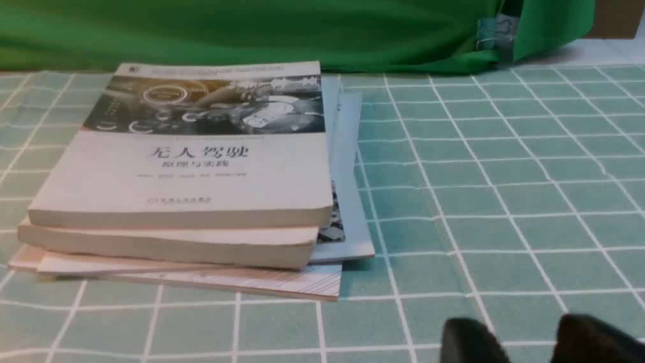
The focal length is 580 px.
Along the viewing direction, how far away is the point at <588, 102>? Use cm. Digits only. 53.7
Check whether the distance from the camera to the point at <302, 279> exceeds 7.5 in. yes
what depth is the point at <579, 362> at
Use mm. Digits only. 96
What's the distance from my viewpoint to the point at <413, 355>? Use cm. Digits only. 29.2
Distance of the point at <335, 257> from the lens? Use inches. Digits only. 13.6
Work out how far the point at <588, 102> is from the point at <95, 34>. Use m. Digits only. 0.499
